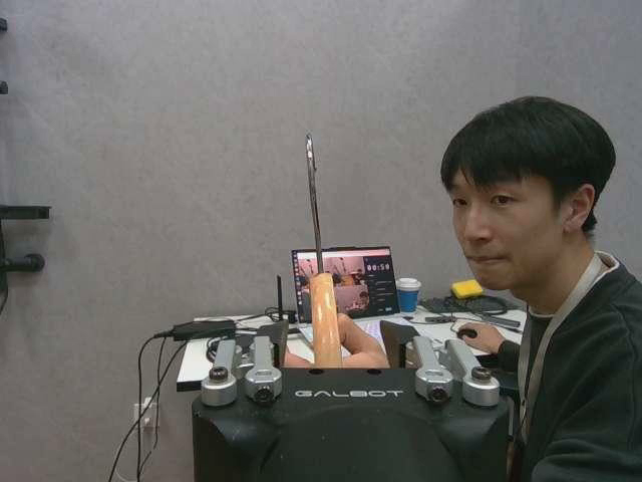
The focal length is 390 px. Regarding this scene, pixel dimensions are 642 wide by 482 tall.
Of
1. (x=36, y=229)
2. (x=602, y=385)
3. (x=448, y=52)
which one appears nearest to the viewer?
(x=602, y=385)

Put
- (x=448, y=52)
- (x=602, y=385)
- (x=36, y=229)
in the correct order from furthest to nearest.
(x=448, y=52), (x=36, y=229), (x=602, y=385)

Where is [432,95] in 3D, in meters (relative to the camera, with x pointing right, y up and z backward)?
(0.443, 0.569, -1.500)

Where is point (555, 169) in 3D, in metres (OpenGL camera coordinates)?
(0.285, 0.090, -0.467)

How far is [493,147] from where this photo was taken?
1.610 feet

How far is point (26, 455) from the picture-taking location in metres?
1.309

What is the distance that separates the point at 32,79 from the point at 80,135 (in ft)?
0.673

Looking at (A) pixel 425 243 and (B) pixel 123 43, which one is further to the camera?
(A) pixel 425 243

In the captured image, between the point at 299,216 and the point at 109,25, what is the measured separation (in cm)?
86.2

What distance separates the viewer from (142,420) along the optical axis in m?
1.365

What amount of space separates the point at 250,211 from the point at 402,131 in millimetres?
648

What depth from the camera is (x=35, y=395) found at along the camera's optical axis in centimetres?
129.6

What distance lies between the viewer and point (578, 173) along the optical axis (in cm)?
46.8

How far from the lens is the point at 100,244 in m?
1.296

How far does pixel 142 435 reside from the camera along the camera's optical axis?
1380 millimetres

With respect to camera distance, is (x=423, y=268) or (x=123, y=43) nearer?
(x=123, y=43)

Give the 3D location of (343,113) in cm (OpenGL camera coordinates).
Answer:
(9.7, 47.5, -143.1)

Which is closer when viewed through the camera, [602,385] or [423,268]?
[602,385]

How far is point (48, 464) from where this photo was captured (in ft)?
4.355

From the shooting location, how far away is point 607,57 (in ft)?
3.929

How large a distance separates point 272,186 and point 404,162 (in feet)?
1.692

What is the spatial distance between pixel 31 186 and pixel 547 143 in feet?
4.618

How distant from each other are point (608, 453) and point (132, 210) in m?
1.326
